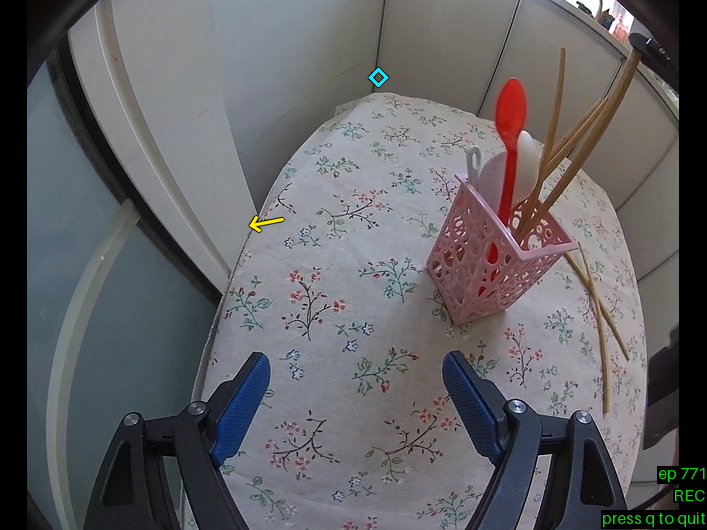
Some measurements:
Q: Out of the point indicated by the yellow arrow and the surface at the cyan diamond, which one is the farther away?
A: surface at the cyan diamond
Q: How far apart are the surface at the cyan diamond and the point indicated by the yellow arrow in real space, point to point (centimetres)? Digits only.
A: 89.1
